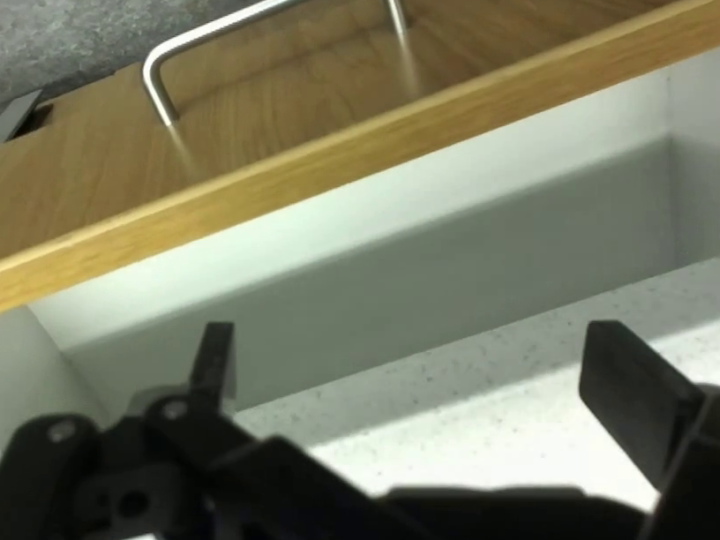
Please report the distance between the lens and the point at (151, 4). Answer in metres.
0.933
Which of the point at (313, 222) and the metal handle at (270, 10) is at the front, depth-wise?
metal handle at (270, 10)
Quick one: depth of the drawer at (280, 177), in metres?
0.207
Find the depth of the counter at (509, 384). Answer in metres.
0.229
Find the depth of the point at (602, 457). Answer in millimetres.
250
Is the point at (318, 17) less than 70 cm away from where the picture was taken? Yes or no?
yes
